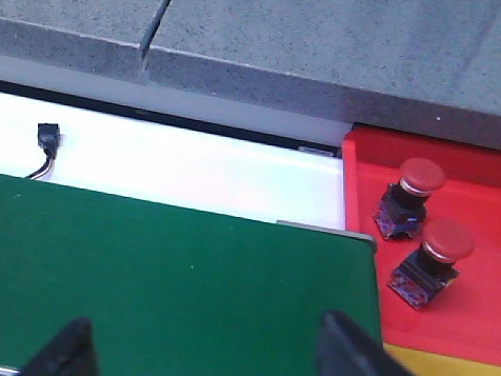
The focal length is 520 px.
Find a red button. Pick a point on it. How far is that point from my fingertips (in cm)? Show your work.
Where the fingertips would meet: at (216, 354), depth ≈ 11.7 cm
Red button: at (448, 240), depth ≈ 39.8 cm
Ahead = object depth - fingertip depth = 39.8 - 11.7 = 28.1 cm
Right of the fingertips ≈ 18.5 cm
Down from the fingertips ≈ -1.0 cm
Distance = √(ahead² + right² + down²) = √(28.1² + 18.5² + (-1.0)²) = 33.7 cm
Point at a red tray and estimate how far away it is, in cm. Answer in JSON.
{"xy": [485, 319], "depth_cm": 44.6}
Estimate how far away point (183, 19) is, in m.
0.539
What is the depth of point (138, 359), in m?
0.316
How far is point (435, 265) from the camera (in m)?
0.409
